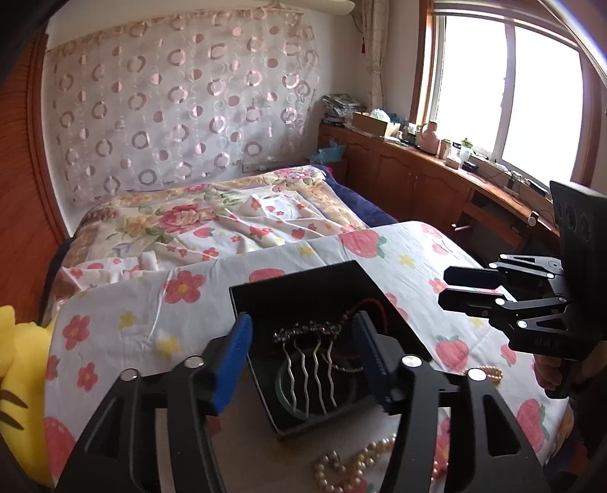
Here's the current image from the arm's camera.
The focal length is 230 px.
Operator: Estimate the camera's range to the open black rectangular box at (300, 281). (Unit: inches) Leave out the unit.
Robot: 8.5
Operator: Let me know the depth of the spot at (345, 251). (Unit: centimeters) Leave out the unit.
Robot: 34.0
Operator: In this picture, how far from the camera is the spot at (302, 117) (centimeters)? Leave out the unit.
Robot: 182.5
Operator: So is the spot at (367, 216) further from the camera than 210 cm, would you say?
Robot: No.
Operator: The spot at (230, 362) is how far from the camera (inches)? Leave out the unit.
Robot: 3.2
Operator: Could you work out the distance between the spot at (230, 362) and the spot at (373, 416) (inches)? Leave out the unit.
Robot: 6.1
